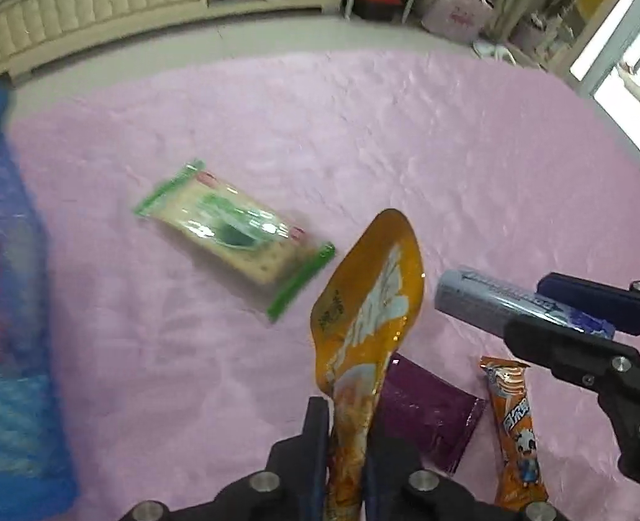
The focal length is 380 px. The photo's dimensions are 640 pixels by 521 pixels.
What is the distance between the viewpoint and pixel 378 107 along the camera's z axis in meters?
0.370

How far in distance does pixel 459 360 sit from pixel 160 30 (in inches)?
62.34

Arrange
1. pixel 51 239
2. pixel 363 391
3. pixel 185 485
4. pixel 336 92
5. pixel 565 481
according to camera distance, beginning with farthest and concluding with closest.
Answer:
pixel 336 92
pixel 51 239
pixel 565 481
pixel 185 485
pixel 363 391

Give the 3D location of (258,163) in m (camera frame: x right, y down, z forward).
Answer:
(-0.051, -0.080, 0.304)

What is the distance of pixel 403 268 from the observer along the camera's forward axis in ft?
0.310

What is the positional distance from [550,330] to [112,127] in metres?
0.374

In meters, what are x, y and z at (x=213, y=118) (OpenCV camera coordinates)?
(-0.099, -0.134, 0.328)

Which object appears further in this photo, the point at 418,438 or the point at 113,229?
the point at 113,229

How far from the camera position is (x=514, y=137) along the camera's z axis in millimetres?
393

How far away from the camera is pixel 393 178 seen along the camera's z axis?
31.8 cm

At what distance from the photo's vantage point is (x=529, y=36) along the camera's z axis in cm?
159.8

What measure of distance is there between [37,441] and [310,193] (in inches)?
9.81

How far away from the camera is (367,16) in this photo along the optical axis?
143.3 centimetres

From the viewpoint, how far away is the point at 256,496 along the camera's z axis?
69mm

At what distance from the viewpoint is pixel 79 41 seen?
3.432 feet

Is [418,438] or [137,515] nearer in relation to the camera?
[137,515]

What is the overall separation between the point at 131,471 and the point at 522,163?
0.445 m
